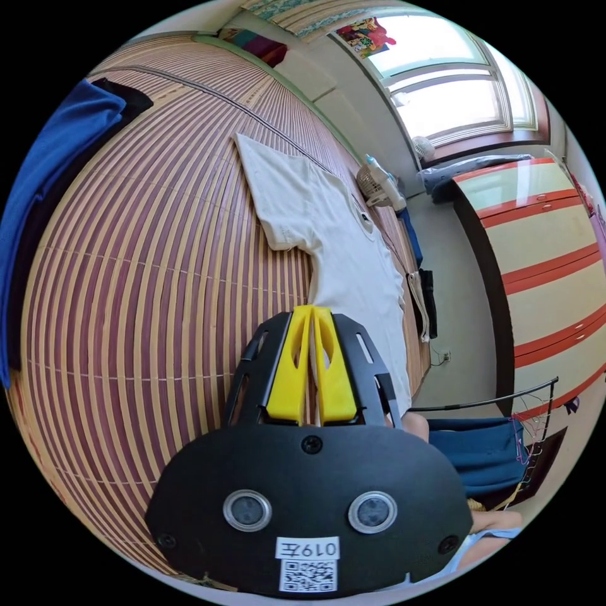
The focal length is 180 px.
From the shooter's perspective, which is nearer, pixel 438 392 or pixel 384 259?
pixel 384 259

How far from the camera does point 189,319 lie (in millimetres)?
117

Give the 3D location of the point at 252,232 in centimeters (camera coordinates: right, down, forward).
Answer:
(-5.8, -8.4, 18.4)

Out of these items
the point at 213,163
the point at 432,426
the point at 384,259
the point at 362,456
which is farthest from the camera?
the point at 432,426

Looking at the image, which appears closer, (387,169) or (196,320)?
(196,320)

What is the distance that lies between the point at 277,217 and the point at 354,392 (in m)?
0.21

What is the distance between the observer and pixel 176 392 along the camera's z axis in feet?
0.32

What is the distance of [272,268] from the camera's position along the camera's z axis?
0.19 metres

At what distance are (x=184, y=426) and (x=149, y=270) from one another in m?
0.12

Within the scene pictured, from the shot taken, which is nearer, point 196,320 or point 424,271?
point 196,320

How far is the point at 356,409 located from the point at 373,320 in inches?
13.98

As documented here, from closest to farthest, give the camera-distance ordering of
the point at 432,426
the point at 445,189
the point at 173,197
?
the point at 173,197, the point at 432,426, the point at 445,189

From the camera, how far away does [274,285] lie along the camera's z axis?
0.19 metres

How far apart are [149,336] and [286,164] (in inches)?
12.79

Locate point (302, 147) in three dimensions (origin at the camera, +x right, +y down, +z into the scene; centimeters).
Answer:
(-0.7, -41.6, 35.0)

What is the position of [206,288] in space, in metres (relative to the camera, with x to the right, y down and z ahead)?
(-0.081, -0.017, 0.132)

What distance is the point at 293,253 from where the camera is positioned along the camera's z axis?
226 millimetres

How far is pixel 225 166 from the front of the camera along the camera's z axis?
0.17m

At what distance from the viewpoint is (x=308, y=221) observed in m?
0.25

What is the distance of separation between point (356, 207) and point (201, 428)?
0.56 metres

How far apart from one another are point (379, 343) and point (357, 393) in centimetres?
37.4

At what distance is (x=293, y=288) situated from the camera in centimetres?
21.2

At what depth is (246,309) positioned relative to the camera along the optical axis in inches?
6.32
